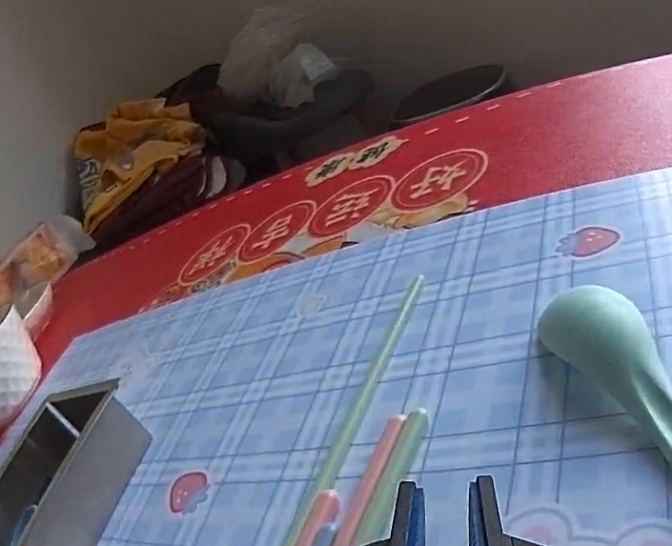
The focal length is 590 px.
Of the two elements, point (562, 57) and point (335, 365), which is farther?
point (562, 57)

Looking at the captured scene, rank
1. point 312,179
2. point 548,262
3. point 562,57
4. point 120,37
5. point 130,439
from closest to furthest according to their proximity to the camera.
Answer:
point 548,262 < point 130,439 < point 312,179 < point 562,57 < point 120,37

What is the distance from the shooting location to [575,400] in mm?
188

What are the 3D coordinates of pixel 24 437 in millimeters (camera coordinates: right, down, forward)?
(-202, 94, 327)

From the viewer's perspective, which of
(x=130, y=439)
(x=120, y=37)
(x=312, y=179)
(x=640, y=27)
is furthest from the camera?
(x=120, y=37)

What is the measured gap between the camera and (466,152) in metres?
0.419

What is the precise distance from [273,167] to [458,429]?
93.6 cm

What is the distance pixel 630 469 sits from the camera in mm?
154

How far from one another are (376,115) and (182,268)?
2.722 ft

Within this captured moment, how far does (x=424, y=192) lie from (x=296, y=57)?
2.483 ft

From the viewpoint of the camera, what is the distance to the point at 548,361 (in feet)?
0.690

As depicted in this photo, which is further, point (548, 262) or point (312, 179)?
point (312, 179)

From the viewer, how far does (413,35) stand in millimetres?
1159

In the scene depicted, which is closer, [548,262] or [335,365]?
[548,262]

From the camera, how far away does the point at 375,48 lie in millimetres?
1204

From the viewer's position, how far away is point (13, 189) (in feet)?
3.168

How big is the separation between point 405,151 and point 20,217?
0.798 m

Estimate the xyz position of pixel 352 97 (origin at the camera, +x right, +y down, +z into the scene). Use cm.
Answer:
(2.2, -33.7, 109.9)

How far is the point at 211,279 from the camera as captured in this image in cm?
47.3

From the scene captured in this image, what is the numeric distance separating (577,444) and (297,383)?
0.148 meters

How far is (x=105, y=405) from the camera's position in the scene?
0.291 m

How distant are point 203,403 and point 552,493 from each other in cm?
21.0

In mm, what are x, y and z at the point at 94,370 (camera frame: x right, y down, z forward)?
(-203, 73, 458)
